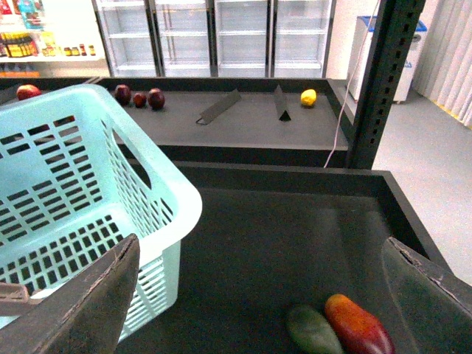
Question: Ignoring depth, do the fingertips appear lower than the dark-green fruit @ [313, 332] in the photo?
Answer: No.

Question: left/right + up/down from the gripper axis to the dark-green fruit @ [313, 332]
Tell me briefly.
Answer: It's 4.3 in right and 14.0 in down.

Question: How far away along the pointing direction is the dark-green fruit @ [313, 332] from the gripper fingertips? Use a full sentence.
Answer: Ignoring sideways offset, the dark-green fruit @ [313, 332] is ahead of the fingertips along the tool axis by 7.6 in.

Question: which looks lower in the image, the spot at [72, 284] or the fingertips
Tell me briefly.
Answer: In the image, the spot at [72, 284] appears lower than the fingertips.

